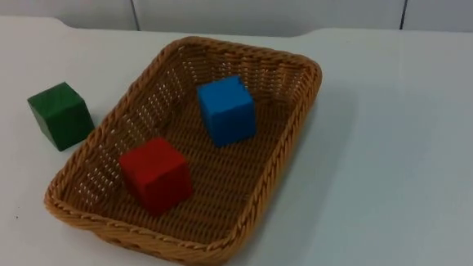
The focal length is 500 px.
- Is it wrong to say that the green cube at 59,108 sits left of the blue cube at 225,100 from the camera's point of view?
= no
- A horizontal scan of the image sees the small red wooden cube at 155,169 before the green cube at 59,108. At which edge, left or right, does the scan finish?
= left
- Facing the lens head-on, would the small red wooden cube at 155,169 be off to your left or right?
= right
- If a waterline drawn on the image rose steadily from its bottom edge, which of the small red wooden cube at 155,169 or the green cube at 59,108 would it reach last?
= the green cube
